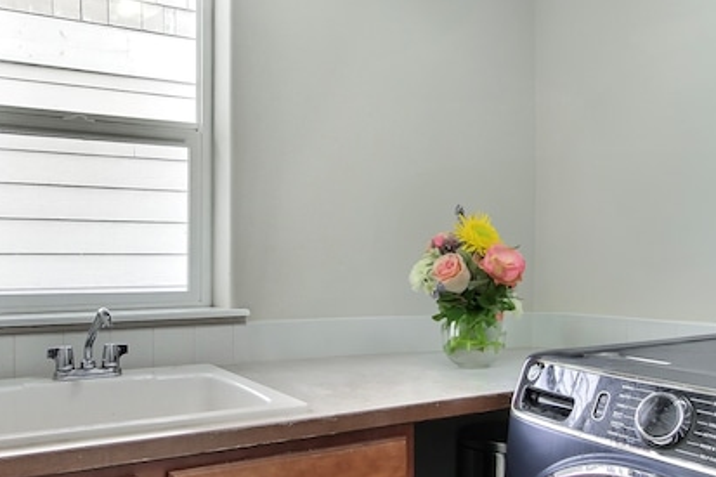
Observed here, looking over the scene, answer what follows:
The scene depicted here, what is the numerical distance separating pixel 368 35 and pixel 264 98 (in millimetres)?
444

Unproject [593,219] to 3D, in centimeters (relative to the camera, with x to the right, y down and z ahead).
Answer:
(81, -6, 229)

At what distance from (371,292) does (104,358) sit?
2.95ft

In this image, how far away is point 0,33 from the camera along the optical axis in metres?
1.73

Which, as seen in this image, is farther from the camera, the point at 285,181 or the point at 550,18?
the point at 550,18

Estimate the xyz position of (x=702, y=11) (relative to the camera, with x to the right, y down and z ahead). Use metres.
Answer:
(1.00, -0.66, 1.99)

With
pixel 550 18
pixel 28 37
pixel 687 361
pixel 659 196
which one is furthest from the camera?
pixel 550 18

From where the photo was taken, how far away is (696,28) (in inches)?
79.0

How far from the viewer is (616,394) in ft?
3.82

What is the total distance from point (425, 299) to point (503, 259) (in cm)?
49

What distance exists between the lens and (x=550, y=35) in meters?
2.50

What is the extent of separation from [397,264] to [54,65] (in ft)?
3.97

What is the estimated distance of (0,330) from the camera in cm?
158

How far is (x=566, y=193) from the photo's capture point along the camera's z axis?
240 centimetres

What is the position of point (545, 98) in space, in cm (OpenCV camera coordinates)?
(70, -52, 251)

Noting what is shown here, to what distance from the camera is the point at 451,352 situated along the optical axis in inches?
73.9

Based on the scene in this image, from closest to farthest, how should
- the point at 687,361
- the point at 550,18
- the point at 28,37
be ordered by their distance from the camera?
the point at 687,361 < the point at 28,37 < the point at 550,18

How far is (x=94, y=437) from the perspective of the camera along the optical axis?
105 centimetres

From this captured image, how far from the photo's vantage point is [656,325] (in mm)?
2058

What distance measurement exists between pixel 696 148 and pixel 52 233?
186cm

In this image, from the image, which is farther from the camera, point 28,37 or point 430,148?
point 430,148

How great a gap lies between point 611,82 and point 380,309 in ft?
3.53
